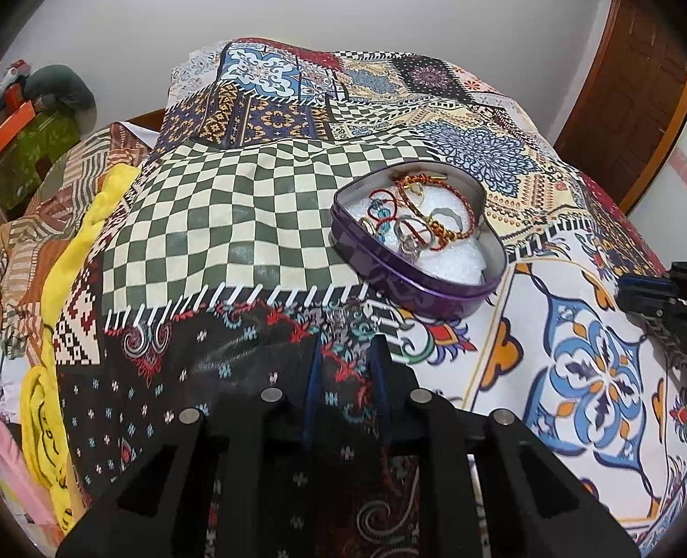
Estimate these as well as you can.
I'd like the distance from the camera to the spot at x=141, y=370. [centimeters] The distance from the camera to the spot at x=141, y=370 is 12 cm.
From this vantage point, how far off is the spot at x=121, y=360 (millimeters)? The spot at x=121, y=360 is at a depth of 119 mm.
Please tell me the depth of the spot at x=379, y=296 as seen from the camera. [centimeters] Relative to the camera, the spot at x=379, y=296 sits at a depth of 15 cm.
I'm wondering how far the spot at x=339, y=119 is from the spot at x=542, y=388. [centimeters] A straight line from the spot at x=542, y=388 to the spot at x=339, y=119 would be 36 cm long.
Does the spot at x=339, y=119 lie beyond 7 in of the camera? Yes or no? Yes.
